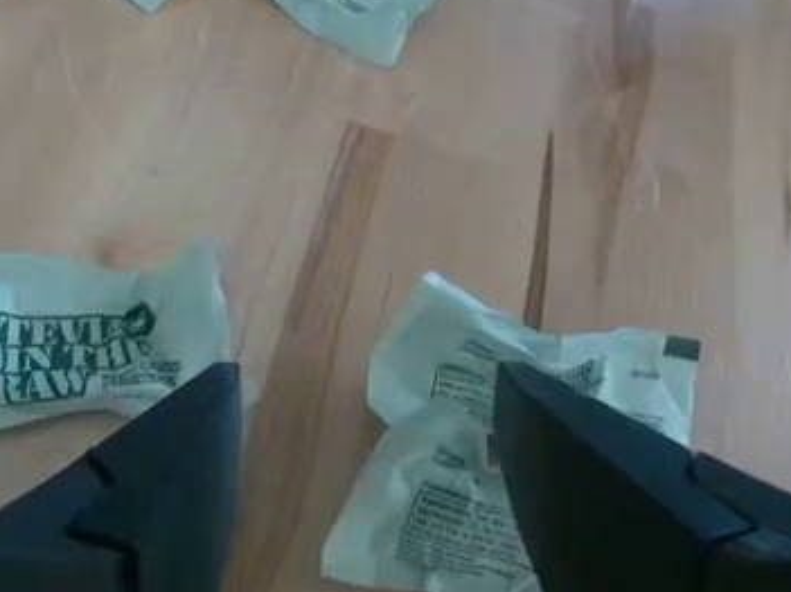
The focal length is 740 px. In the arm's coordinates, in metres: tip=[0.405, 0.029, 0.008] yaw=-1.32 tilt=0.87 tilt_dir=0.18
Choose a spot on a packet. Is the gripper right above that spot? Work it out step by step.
Packet: at (445, 516)
Spot straight below the gripper: (380, 413)
Error right in the image ~ 0.011 m
Error up in the image ~ -0.015 m
Image right, in the arm's axes = (cos(yaw), sin(yaw)) = (cos(-1.32), sin(-1.32)) = (0.248, -0.969)
Image up, in the arm's axes = (-sin(yaw), cos(yaw)) = (0.969, 0.248)
Move = error right * image right + error up * image up = 0.011 * (0.248, -0.969) + (-0.015) * (0.969, 0.248) = (-0.012, -0.014) m
New position = tip + move = (0.405, 0.029) + (-0.012, -0.014) = (0.393, 0.015) m
Distance to move = sqrt((-0.012)**2 + (-0.014)**2) = 0.018 m
Lined up (within 0.02 m)? 0.018 < 0.02, so yes
